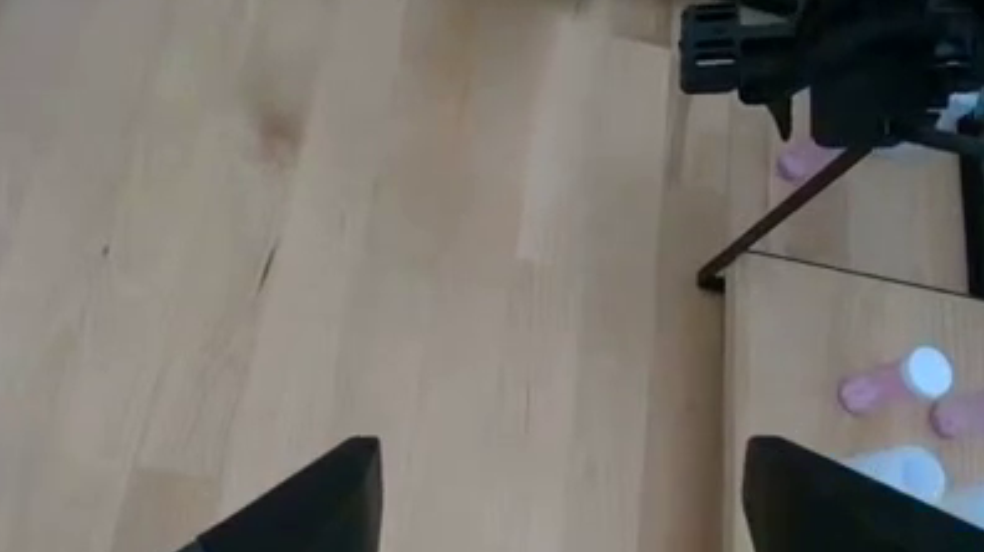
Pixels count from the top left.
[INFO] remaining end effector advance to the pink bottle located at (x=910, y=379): 0.292m
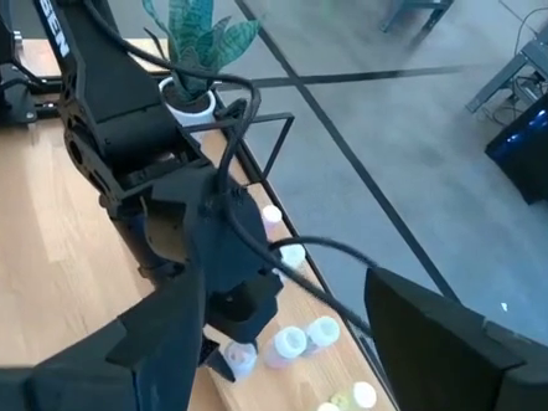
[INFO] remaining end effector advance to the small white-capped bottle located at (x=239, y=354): 0.229m
